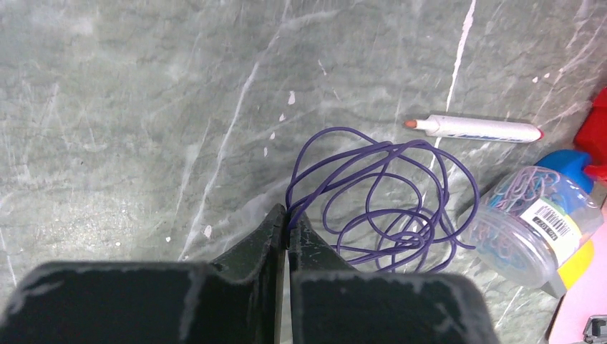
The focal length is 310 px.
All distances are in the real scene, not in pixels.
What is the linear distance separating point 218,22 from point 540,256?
8.21 inches

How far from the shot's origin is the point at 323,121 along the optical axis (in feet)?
0.551

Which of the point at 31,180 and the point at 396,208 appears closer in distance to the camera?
the point at 31,180

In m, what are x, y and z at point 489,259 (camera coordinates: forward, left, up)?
(0.213, -0.130, -0.059)

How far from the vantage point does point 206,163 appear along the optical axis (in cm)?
15.4

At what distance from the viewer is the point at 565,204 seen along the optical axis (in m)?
0.178

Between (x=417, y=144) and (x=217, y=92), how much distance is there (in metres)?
0.112

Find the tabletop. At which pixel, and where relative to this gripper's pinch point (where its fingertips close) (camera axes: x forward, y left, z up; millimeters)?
(143, 107), offset (-11, 66, 47)

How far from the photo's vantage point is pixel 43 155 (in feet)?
0.430

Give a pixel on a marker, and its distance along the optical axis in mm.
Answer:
[472,129], 190 mm

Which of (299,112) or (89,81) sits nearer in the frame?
(89,81)

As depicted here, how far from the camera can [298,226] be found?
11.0cm

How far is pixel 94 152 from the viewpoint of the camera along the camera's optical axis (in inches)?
5.39

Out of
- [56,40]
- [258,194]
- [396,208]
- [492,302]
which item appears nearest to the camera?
[56,40]

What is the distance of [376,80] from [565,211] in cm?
13.4

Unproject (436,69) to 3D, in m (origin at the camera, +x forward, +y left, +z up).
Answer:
(0.181, -0.079, 0.062)

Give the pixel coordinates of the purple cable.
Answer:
(386,186)

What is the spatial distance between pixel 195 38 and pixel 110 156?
0.066m

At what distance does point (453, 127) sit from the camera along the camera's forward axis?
18.4cm

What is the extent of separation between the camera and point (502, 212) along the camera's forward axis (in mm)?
185
